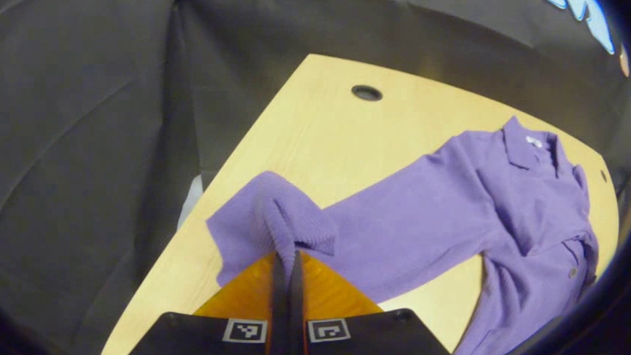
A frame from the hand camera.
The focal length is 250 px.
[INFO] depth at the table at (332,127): 33.8 cm
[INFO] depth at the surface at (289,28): 49.6 cm
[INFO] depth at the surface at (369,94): 40.8 cm
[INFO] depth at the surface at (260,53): 57.6 cm
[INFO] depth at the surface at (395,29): 42.2 cm
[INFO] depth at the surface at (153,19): 41.2 cm
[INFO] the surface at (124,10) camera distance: 30.4 cm
